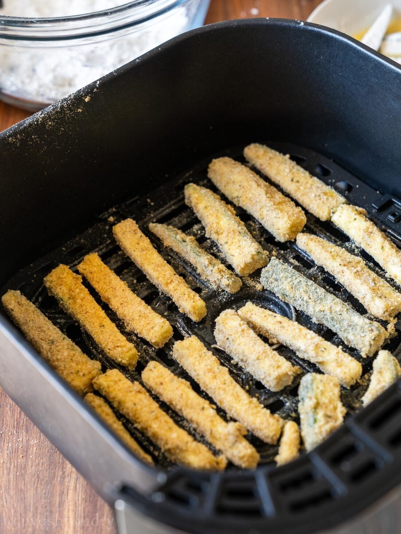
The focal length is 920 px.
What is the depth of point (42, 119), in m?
0.522
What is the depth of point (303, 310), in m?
0.525
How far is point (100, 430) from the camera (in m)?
0.404
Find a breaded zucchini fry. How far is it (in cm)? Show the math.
Position in the image: (155, 421)
Endpoints: (100, 375), (224, 468)
Size in pixels = sqrt((224 - 100)^2 + (468 - 375)^2) = 155 px
Physical size ≈ 8.0 cm
Depth = focal length * physical size / size in pixels = 920 * 8.0 / 155 = 47.5 cm
